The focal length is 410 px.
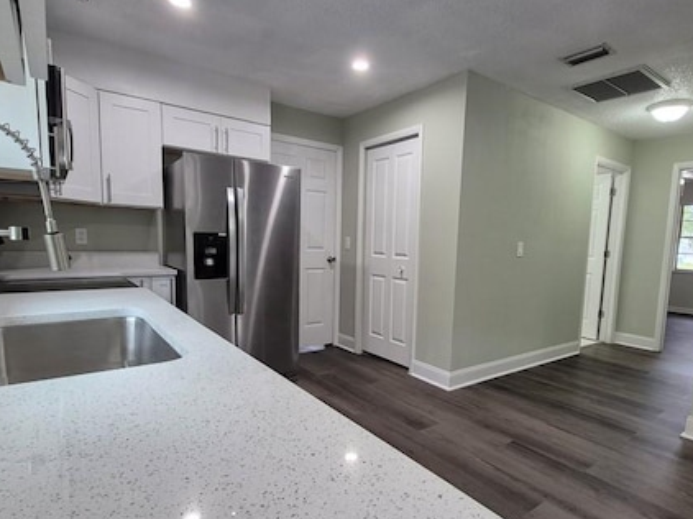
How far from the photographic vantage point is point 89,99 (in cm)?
273

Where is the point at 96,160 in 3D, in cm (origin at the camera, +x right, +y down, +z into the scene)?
(-158, -62, 279)

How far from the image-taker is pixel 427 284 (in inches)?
127

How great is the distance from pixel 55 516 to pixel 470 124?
3.05 m

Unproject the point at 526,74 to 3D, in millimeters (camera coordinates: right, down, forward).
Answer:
(1301, -1316, 2912)

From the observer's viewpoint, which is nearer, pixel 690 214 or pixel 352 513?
pixel 352 513

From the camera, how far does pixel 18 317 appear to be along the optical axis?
1.30 m

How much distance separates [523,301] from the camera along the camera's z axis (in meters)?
3.48

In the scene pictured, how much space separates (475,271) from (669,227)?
264 cm

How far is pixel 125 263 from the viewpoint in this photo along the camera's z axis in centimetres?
321

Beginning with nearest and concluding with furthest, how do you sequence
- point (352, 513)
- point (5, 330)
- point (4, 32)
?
point (352, 513), point (4, 32), point (5, 330)

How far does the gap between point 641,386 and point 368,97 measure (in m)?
3.28

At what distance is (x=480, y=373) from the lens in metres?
3.21

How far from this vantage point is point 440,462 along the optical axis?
2056mm

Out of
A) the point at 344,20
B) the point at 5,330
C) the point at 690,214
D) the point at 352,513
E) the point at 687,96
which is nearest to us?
the point at 352,513

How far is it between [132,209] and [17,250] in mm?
742

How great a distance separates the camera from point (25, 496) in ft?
1.60

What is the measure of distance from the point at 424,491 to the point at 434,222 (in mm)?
2801

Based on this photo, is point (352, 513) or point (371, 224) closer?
point (352, 513)

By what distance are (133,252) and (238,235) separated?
36.7 inches

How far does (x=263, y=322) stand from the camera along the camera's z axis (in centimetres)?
314

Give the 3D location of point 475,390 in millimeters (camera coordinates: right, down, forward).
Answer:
(991, 1000, 3025)

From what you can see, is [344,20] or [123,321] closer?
[123,321]
